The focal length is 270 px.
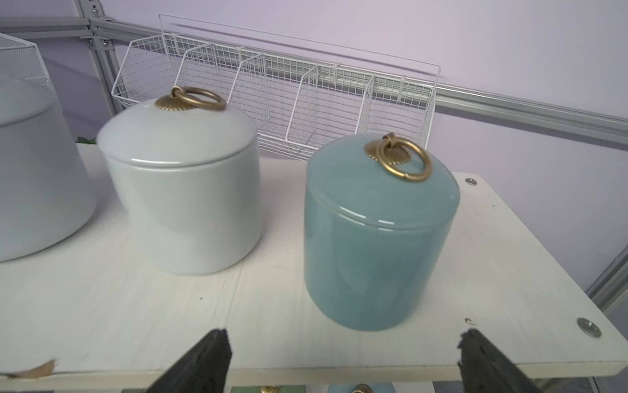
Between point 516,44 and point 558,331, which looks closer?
point 558,331

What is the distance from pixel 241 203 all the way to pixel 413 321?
12.0 cm

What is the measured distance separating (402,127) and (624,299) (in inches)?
21.48

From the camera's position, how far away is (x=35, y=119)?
0.522ft

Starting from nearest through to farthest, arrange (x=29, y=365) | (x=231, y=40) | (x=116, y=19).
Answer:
(x=29, y=365) < (x=231, y=40) < (x=116, y=19)

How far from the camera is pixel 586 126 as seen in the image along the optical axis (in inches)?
14.52

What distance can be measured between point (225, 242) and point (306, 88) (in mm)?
429

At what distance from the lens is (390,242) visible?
109mm

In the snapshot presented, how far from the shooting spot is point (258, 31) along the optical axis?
0.507 metres

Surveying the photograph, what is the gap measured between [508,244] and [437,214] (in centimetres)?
15.1

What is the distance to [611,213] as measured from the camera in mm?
438

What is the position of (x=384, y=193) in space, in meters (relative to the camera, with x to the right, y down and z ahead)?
(0.030, -0.001, 0.110)

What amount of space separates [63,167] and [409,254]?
20.5 cm

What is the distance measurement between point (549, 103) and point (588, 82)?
0.051m

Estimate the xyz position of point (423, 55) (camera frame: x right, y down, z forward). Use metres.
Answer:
(0.181, -0.215, 0.424)

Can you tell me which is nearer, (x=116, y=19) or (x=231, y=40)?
(x=231, y=40)

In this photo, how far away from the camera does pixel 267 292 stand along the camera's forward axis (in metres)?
0.167

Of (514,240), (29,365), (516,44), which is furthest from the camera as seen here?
(516,44)

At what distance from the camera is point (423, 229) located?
106mm

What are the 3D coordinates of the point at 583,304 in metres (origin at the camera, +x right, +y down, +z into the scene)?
(0.181, 0.068, 0.164)

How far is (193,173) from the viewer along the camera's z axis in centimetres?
13.1

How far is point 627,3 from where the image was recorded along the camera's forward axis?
30.8 cm

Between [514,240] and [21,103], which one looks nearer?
[21,103]
